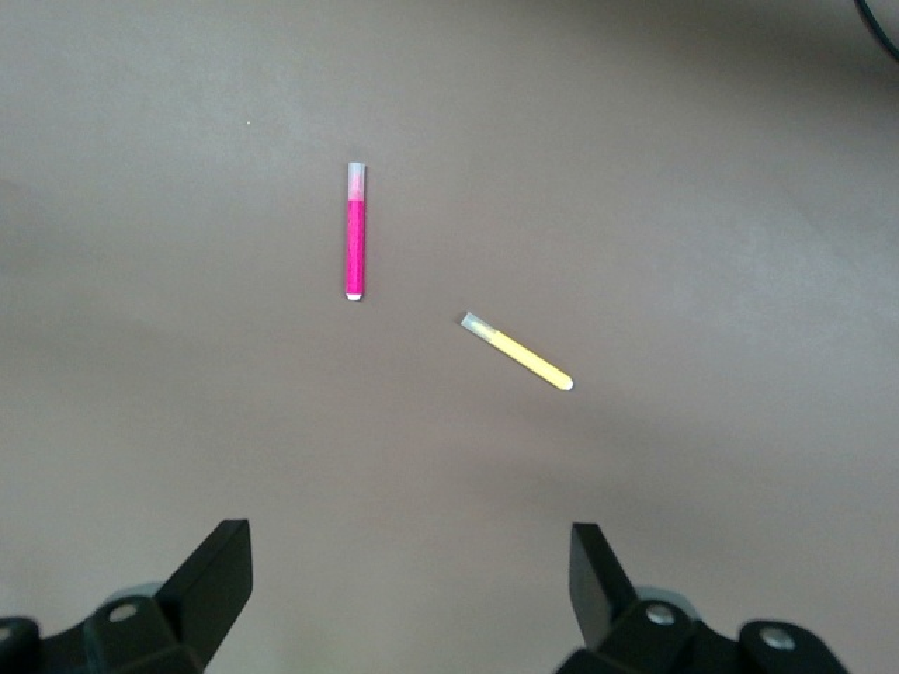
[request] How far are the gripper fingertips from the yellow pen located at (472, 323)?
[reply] 400 mm
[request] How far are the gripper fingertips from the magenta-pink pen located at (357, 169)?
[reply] 435 mm
